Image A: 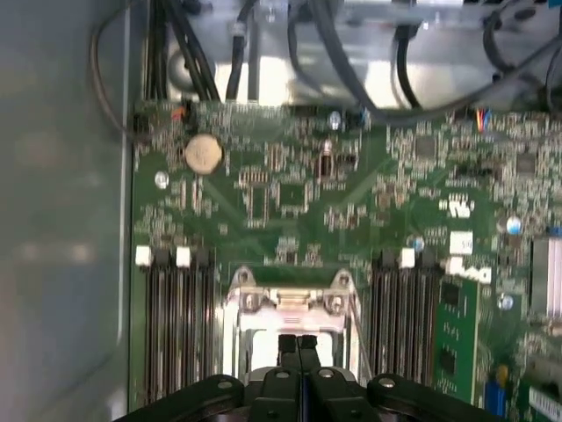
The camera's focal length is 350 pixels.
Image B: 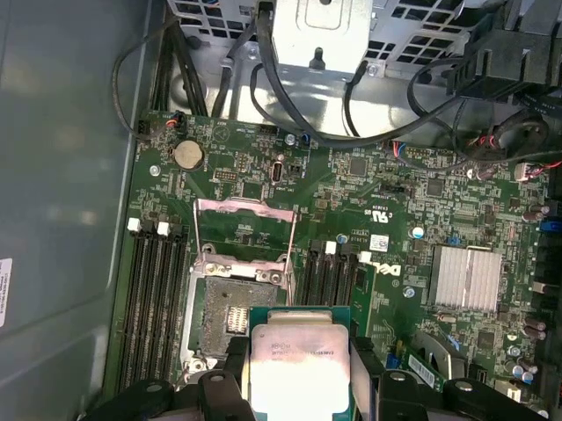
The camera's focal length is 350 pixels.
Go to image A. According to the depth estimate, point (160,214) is 19.2 cm from the camera.
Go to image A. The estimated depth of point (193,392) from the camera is 10.1 cm.
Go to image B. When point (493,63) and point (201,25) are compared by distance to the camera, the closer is point (493,63).
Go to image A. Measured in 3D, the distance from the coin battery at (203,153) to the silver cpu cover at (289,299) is 9.1 cm.
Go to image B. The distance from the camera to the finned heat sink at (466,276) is 24.4 cm.
